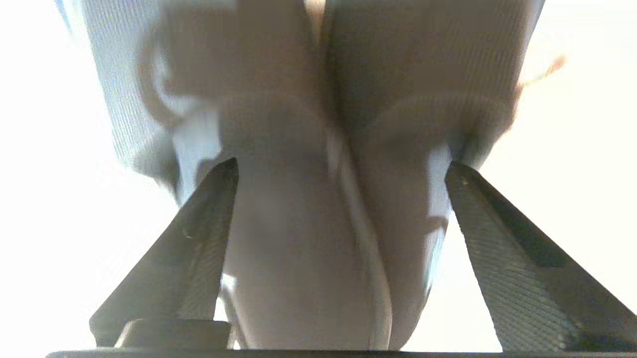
**Estimate the distance from the camera to pixel (x=287, y=268). No need to be exact.**
Looks like 136 mm.

**Depth reading at pixel (x=555, y=67)? No need to be exact.**
The depth is 168 mm.

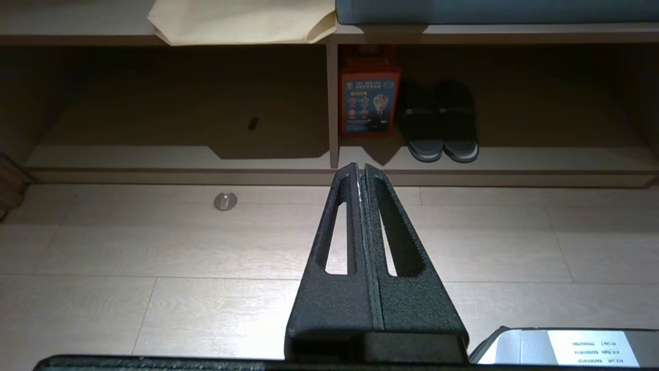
**Estimate the distance from the camera to pixel (x=48, y=232). No need to be exact.**
Looks like 826 mm.

**Depth reading at pixel (x=282, y=100)? No need to be exact.**
The depth is 956 mm.

